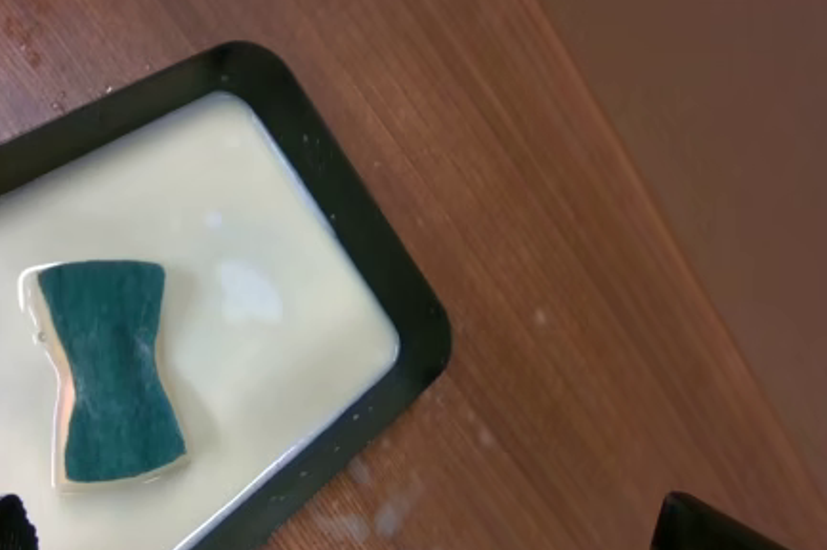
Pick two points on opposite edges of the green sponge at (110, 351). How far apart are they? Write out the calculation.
Actual size ≈ 8.6 cm
Opposite edges: (98, 263), (129, 477)
Size in the image = √((129 - 98)² + (477 - 263)²) = 216 px
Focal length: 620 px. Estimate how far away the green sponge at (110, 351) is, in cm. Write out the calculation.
Depth = focal length · actual size / size in the image = 620 · 8.6 / 216 = 24.7 cm
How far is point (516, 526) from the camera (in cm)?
36.3
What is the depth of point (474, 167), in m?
0.397
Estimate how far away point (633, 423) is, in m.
0.423
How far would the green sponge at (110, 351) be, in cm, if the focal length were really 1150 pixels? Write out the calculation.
Depth = focal length · actual size / size in the image = 1150 · 8.6 / 216 = 45.8 cm
